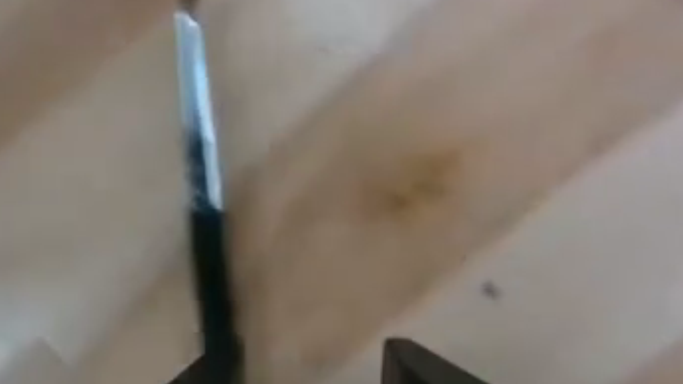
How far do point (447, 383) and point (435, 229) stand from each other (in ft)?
0.124

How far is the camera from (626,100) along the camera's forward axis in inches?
4.76

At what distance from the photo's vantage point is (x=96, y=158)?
10.4cm

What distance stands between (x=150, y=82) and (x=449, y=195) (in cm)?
5.5

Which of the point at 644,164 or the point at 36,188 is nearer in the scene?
the point at 36,188

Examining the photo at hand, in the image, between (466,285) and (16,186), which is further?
(466,285)

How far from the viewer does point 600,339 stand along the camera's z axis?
134mm

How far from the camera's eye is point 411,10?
4.28 inches

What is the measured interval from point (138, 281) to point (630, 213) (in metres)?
0.092

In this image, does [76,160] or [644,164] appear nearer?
[76,160]

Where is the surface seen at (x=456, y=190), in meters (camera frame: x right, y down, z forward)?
(0.020, 0.000, 0.119)

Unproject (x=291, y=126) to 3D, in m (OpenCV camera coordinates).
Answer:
(-0.009, -0.011, 0.110)

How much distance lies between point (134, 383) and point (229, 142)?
5.0 centimetres

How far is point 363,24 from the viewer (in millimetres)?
108

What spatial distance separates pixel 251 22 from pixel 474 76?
38mm

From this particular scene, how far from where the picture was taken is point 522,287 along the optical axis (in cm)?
12.7

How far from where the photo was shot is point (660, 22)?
4.66 inches

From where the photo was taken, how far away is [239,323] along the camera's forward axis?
0.385 ft

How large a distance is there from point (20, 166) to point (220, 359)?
46 millimetres

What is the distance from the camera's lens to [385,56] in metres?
0.110

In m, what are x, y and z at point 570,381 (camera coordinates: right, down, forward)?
(0.047, 0.039, 0.136)
